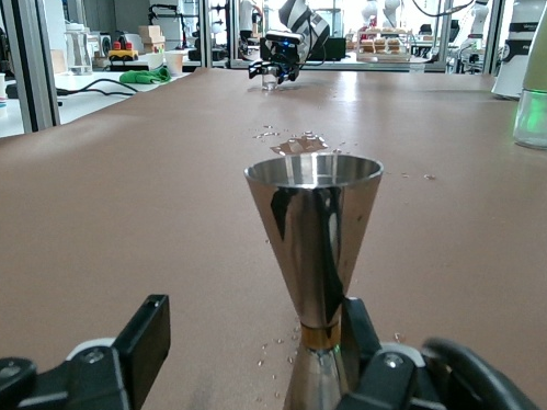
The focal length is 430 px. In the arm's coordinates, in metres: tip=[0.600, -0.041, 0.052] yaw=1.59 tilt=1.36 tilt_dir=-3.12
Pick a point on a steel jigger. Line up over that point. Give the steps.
Steel jigger: at (312, 229)
Spot straight below the gripper: (253, 328)
Error right in the image ≈ 0.021 m
Error up in the image ≈ -0.020 m, ignoring height (the point only appears above the landing spot because of the viewpoint)
Image right, in the arm's axes = (cos(yaw), sin(yaw)) = (cos(1.59), sin(1.59)) = (-0.019, 1.000)
Image up, in the arm's axes = (-sin(yaw), cos(yaw)) = (-1.000, -0.019)
Move = error right · image right + error up · image up = 0.021 · (-0.019, 1.000) + (-0.020) · (-1.000, -0.019) = (0.020, 0.021) m
New position = tip + move = (0.600, -0.041) + (0.020, 0.021) = (0.620, -0.020) m
Distance to move = √(0.020² + 0.021²) = 0.029 m
Lined up to begin with (within 0.02 m)? 0.029 ≥ 0.02, so no
